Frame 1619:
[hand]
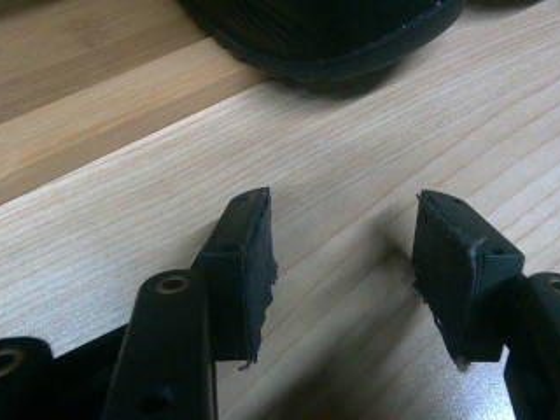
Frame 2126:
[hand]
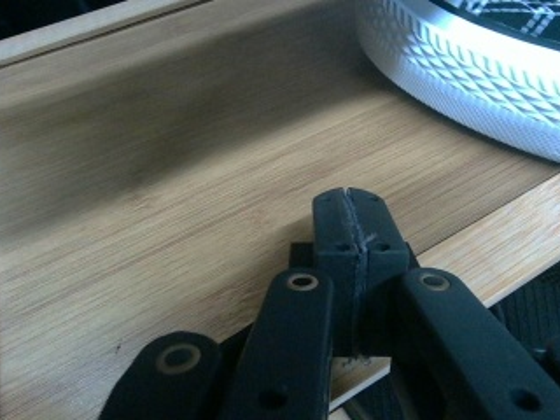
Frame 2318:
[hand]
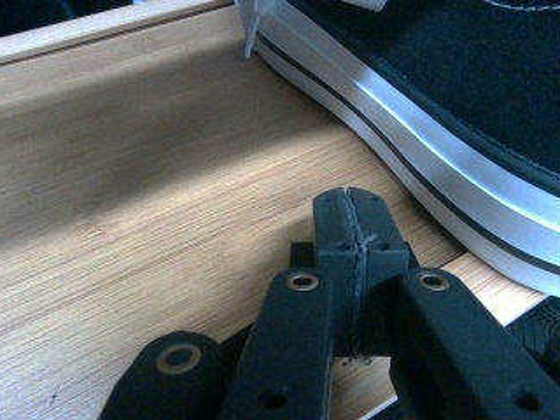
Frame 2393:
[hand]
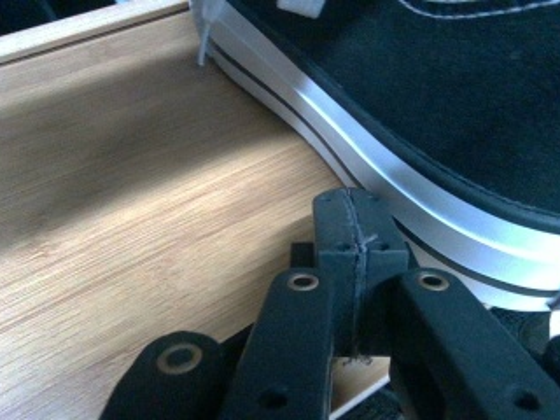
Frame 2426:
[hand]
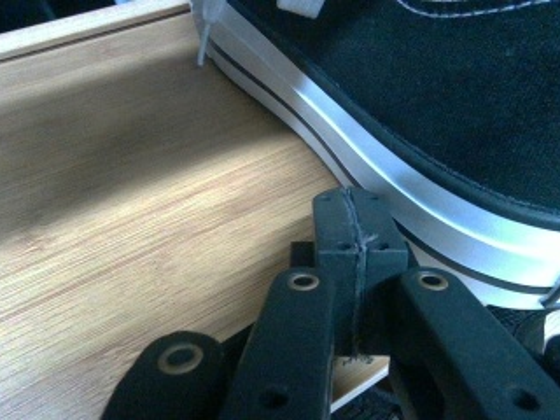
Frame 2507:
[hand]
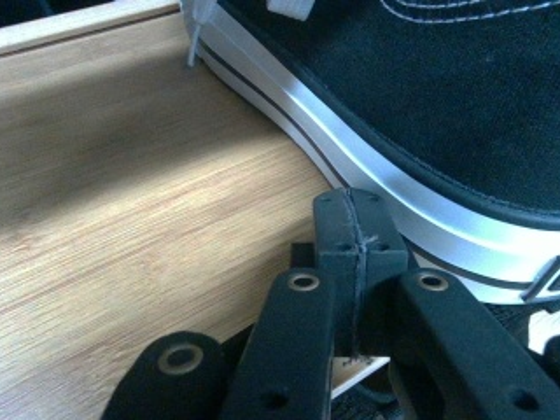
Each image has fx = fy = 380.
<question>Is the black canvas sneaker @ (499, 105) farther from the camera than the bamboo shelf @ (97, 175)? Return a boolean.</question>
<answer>False</answer>
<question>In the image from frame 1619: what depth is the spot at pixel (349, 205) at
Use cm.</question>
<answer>11.6 cm</answer>
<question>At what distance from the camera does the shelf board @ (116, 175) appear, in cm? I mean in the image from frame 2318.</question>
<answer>14.0 cm</answer>
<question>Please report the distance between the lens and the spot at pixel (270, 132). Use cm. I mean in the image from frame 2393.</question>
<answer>14.7 cm</answer>
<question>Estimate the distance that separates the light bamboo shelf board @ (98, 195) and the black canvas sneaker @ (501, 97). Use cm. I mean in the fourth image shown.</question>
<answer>12.5 cm</answer>
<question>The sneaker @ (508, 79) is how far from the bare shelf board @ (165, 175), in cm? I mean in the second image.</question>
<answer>11.7 cm</answer>
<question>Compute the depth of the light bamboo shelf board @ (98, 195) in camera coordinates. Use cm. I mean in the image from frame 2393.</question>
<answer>13.6 cm</answer>
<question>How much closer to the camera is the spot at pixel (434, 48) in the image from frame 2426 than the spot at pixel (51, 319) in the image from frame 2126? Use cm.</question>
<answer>3.5 cm</answer>
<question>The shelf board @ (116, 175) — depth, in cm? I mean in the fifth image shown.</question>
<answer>14.0 cm</answer>
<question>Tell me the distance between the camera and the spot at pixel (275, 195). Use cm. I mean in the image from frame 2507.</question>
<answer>12.9 cm</answer>
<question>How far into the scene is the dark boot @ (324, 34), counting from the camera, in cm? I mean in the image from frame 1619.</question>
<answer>10.3 cm</answer>
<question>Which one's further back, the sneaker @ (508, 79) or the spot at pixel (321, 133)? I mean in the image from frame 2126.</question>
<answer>The spot at pixel (321, 133)</answer>
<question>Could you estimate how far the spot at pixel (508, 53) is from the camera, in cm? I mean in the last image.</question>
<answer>6.7 cm</answer>
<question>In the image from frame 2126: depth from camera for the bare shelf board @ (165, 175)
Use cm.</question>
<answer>14.1 cm</answer>
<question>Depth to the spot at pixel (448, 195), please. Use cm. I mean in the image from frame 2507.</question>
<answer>7.9 cm</answer>
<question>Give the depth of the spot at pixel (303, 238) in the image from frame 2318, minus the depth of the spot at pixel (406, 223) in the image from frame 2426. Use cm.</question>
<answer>3.4 cm</answer>
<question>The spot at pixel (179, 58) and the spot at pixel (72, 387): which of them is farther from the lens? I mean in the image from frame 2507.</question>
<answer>The spot at pixel (179, 58)</answer>
